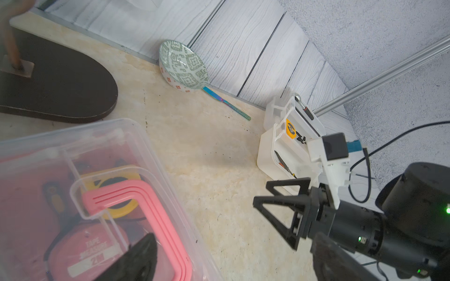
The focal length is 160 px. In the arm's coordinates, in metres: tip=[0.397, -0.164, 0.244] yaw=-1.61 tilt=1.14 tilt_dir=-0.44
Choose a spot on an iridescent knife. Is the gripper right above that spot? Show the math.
Iridescent knife: pixel (210, 91)
Going straight down, the gripper lands at: (136, 241)
Gap right in the image ≈ 0.098 m
Gap up in the image ≈ 0.362 m
Image right, in the arm's axes = (cos(yaw), sin(yaw)) = (cos(-1.61), sin(-1.61)) = (-0.039, -0.999)
Image up, in the arm's axes = (-sin(yaw), cos(yaw)) = (0.999, -0.039)
Move = gap right * image right + gap up * image up = 0.098 * (-0.039, -0.999) + 0.362 * (0.999, -0.039) = (0.358, -0.112) m
Target = tip + move = (0.397, -0.164) + (0.358, -0.112) = (0.755, -0.276) m
Distance to move = sqrt(0.358^2 + (-0.112)^2) = 0.375 m
Lined up (within 0.02 m)? 0.375 >= 0.02, so no
